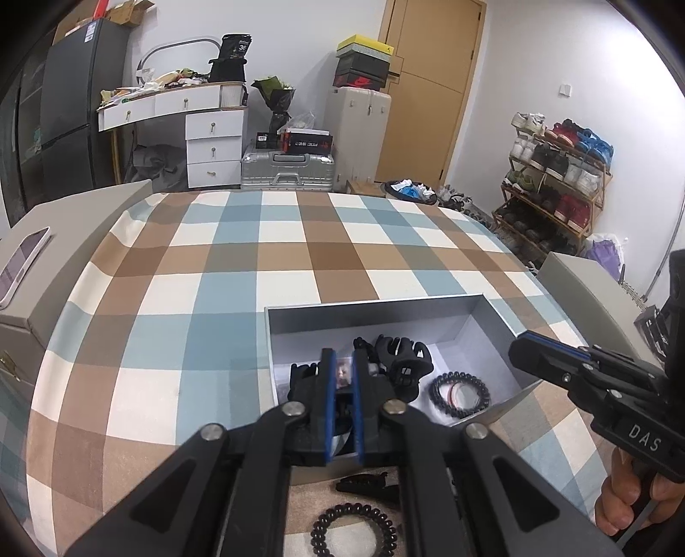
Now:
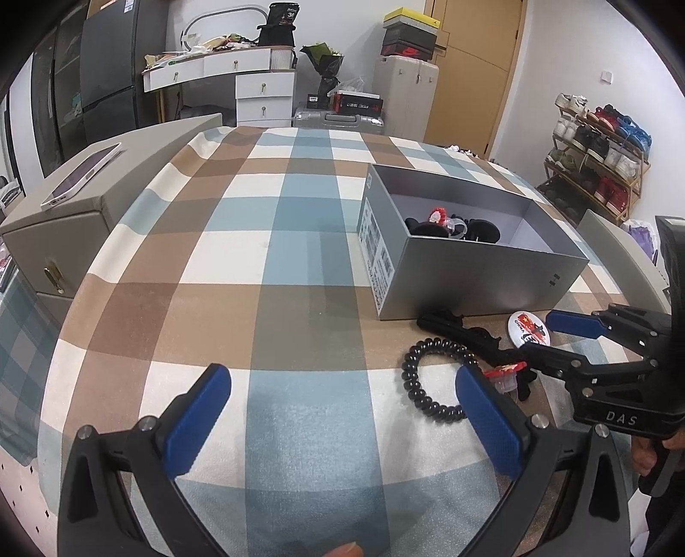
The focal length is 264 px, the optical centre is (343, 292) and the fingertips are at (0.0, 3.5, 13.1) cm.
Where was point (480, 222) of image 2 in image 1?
[407, 360]
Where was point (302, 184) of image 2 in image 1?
[218, 289]
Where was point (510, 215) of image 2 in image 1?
[454, 316]
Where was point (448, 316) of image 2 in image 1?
[370, 476]
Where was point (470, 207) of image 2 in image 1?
[399, 323]
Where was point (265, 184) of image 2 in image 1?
[180, 293]
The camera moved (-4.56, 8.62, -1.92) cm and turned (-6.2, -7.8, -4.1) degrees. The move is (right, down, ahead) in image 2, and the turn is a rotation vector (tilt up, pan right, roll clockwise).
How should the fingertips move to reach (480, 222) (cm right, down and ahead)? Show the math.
In image 1: (407, 360)
Lens distortion: too large to triangulate
Depth by eye ≈ 18.5 cm
Right of the camera ≈ 11.0 cm
Down from the camera ≈ -5.6 cm
Offset = (right, down, depth) - fingertips = (11.0, -5.6, 18.5) - (0.0, 3.5, 13.1) = (11.0, -9.1, 5.4) cm
Would closing now pinch that exact spot? no
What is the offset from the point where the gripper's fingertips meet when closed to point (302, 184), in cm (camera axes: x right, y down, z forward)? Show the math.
In image 1: (218, 289)
Lens distortion: too large to triangulate
Depth by eye ≈ 28.3 cm
Right of the camera ≈ -4.7 cm
Down from the camera ≈ -12.5 cm
Offset = (right, down, depth) - fingertips = (-4.7, -12.5, 28.3) - (0.0, 3.5, 13.1) = (-4.7, -16.0, 15.2) cm
Would closing now pinch that exact spot? no
